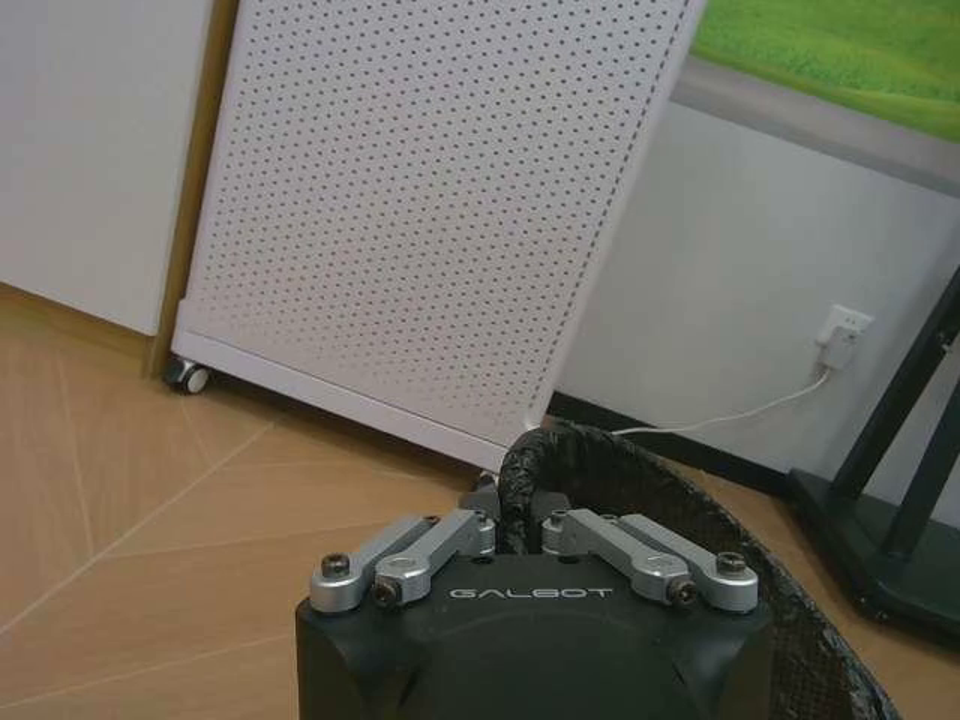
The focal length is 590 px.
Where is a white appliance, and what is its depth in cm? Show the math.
Position in the image: (425, 165)
Opposite edges: (219, 121), (611, 239)
Span in pixels = √((611 − 219)² + (239 − 121)²) = 409 px
Real span ≈ 54.7 cm
Depth = focal length × real span / span in pixels = 590 × 54.7 / 409 = 78.9 cm
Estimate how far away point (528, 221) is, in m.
0.771
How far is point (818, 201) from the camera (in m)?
1.158
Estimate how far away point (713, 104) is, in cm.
113.8
